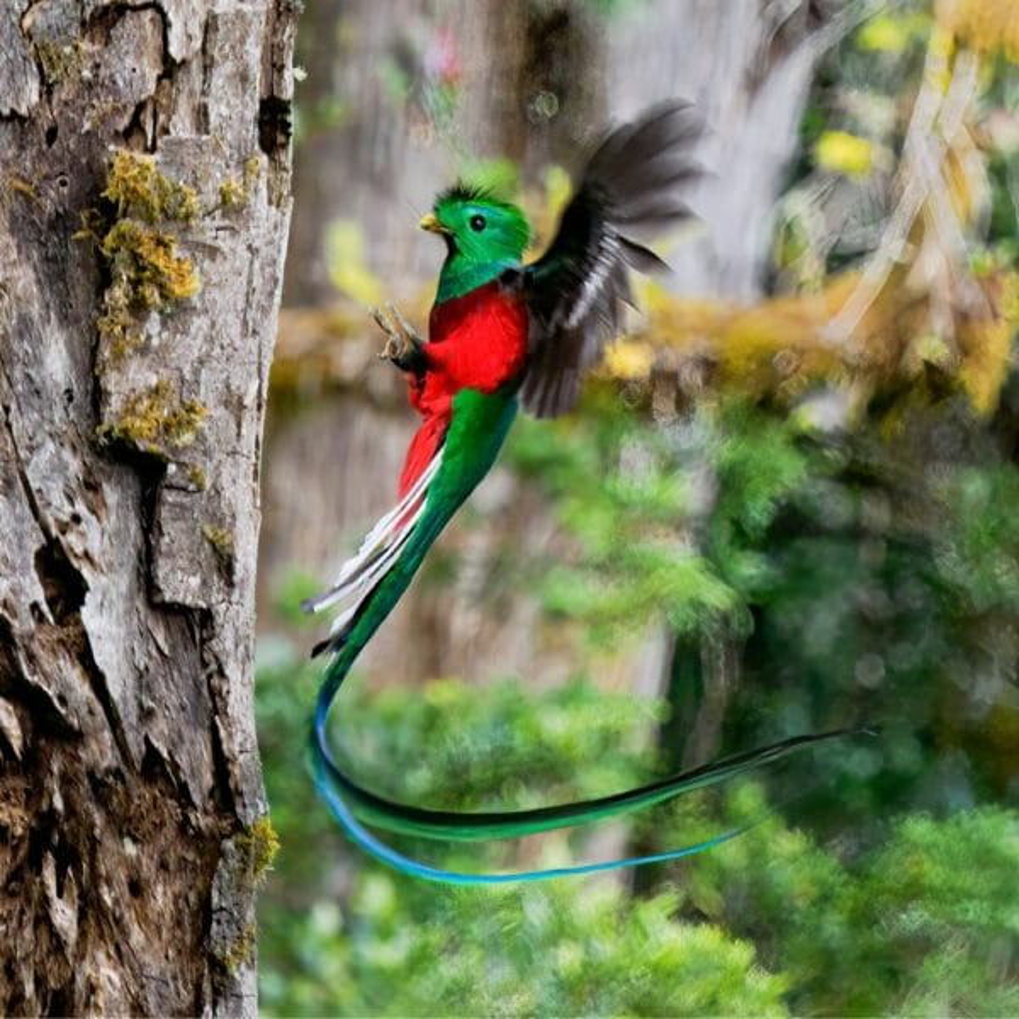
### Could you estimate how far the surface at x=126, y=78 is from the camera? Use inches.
72.2

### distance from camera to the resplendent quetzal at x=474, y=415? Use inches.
74.1

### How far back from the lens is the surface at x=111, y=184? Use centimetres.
182.1

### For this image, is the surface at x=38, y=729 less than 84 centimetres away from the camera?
No

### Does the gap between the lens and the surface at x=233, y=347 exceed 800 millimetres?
Yes

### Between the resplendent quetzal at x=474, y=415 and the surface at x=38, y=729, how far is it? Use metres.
0.398

